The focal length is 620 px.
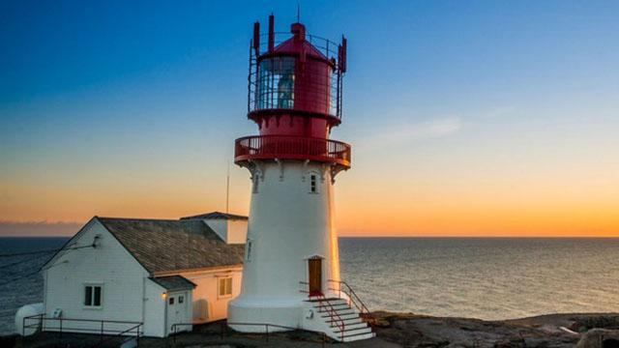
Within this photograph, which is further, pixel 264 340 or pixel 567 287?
pixel 567 287

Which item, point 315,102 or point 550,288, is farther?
point 550,288

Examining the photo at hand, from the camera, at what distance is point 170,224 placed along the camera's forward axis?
30641 millimetres

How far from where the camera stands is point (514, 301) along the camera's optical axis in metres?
65.1

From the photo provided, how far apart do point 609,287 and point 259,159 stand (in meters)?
67.1

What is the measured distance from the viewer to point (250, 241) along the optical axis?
26.5 m

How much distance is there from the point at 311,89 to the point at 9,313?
1612 inches

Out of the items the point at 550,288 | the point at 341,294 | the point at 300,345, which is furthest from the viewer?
the point at 550,288

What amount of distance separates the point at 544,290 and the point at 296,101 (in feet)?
197

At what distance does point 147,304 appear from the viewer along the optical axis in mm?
24797

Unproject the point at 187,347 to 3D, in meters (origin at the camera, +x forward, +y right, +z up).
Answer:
(22.39, -4.45, -6.31)

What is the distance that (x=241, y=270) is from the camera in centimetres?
3094

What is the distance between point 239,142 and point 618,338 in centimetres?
1613

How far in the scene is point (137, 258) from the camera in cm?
2525

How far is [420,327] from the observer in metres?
28.5

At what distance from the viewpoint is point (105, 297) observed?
2561 cm

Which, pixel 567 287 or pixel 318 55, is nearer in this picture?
pixel 318 55

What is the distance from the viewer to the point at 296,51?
83.9 feet

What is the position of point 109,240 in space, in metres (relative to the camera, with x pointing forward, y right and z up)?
(25.83, -8.38, -2.78)

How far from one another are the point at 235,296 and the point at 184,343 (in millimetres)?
7515

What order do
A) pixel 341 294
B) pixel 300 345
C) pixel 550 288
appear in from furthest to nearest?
pixel 550 288, pixel 341 294, pixel 300 345

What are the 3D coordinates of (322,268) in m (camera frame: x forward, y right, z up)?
(26.31, 0.56, -4.03)

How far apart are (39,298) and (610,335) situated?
194 ft
